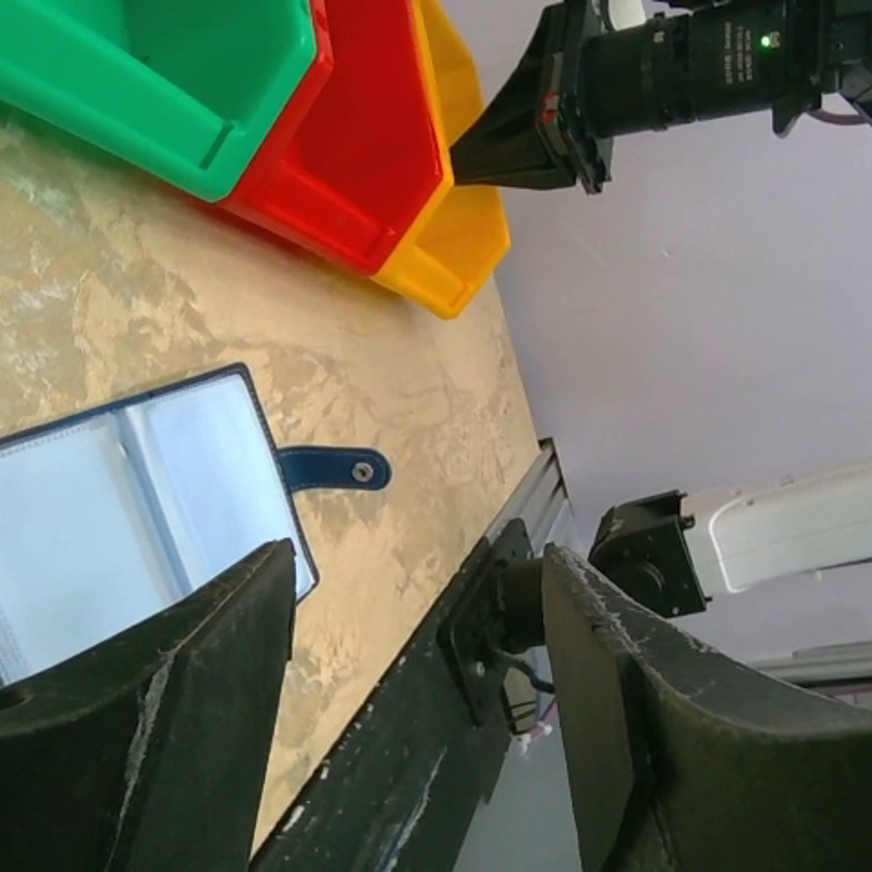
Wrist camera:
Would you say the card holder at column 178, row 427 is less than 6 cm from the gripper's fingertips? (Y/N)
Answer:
N
